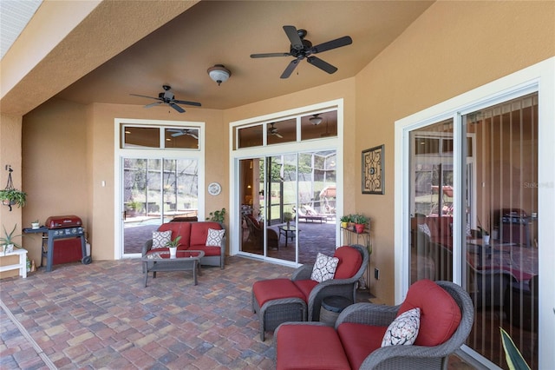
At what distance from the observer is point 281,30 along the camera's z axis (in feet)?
10.3

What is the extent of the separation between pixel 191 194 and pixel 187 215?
0.53 m

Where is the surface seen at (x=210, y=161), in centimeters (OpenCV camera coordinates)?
(-167, -59, 636)

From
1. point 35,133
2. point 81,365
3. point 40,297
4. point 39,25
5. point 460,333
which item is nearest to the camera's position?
point 460,333

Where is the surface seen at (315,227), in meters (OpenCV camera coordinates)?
(0.77, 0.87, 5.19)

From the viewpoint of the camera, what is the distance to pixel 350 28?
10.1 feet

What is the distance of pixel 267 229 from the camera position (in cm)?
593

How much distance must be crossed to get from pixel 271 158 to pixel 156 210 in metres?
3.14

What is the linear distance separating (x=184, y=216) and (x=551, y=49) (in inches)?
254

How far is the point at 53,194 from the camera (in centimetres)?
559

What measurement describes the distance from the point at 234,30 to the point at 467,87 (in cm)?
260

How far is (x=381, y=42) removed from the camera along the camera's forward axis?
11.2ft

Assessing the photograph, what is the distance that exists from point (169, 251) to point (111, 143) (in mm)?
3163

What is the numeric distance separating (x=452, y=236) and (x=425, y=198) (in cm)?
57

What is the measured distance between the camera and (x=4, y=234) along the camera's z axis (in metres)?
4.76

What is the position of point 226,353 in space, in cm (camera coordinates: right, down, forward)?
(-51, 167, 254)

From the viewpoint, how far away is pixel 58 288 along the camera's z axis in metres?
4.17

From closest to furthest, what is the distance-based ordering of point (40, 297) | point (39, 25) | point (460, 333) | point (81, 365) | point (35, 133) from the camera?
point (460, 333) → point (81, 365) → point (39, 25) → point (40, 297) → point (35, 133)

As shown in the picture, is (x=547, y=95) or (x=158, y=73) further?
(x=158, y=73)

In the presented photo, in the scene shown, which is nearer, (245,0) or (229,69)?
(245,0)

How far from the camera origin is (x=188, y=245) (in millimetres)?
5465

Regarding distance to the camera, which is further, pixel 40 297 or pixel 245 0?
pixel 40 297

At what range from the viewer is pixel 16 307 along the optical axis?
3.51m
